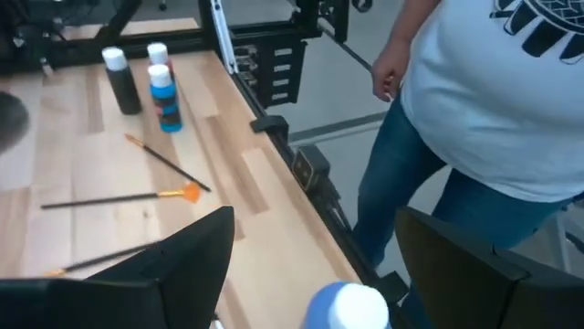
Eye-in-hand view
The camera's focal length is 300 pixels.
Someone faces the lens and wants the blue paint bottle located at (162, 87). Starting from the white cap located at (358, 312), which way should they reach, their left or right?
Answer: Right.
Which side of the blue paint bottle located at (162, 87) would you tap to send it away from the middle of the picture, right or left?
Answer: Right.
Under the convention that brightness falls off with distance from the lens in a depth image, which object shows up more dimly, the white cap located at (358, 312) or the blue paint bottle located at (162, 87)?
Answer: The blue paint bottle.
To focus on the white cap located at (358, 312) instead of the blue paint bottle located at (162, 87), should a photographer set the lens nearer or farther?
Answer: Nearer.
